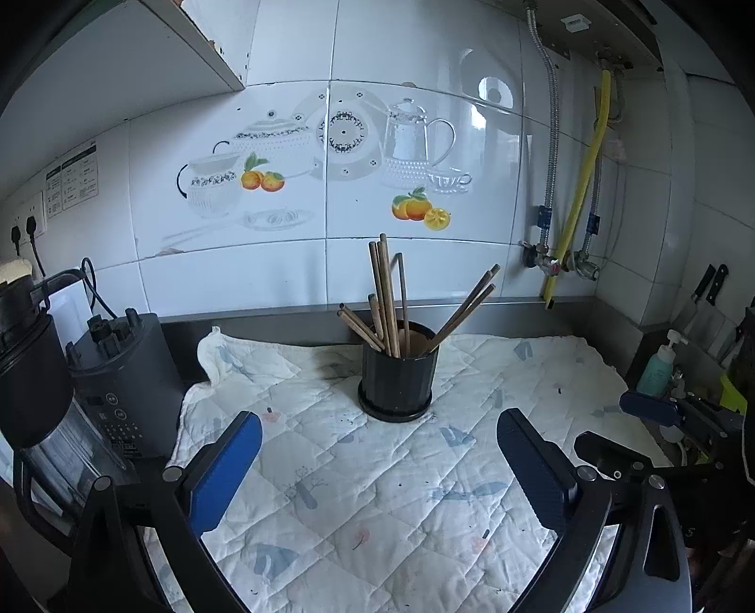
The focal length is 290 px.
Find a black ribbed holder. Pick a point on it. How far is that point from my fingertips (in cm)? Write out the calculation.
Where the fingertips would meet: at (377, 403), depth ≈ 13.1 cm
Black ribbed holder: at (394, 388), depth ≈ 37.4 cm
Forward = object depth - fingertip depth = 37.4 - 13.1 = 24.3 cm
Right of the fingertips ≈ 2.2 cm
Down from the fingertips ≈ 4.4 cm
Total distance = √(forward² + right² + down²) = √(24.3² + 2.2² + 4.4²) = 24.8 cm
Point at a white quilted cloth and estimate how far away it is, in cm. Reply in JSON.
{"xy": [352, 511], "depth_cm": 26.9}
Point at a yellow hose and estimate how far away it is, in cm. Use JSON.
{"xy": [588, 162], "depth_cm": 35.1}
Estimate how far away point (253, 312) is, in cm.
42.8
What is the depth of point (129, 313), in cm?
28.7
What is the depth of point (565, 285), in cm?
55.4
